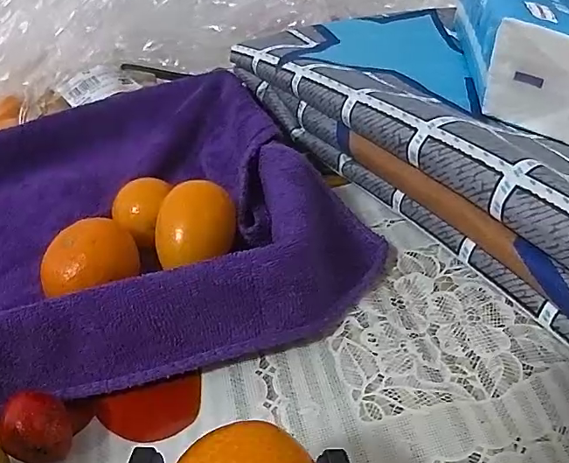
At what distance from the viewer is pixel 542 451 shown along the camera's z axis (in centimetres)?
13.5

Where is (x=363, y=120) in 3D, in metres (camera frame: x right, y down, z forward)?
(0.034, -0.048, 0.227)

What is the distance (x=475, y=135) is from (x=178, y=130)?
6.68 inches

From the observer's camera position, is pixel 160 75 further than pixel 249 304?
Yes

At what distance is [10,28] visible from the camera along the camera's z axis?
0.406m

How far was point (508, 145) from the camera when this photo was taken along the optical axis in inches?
7.55

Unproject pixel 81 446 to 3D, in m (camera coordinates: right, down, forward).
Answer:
(-0.066, 0.069, 0.156)

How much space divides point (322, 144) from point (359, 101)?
1.84 inches

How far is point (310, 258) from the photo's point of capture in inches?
6.80

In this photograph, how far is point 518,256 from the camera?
6.78 inches

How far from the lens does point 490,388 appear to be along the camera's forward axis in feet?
0.517

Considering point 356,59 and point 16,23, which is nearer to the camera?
point 356,59

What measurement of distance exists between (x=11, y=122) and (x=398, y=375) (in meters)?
0.353

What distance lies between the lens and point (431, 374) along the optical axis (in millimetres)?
164

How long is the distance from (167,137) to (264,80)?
0.207 feet

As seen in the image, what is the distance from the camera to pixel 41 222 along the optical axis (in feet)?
0.880
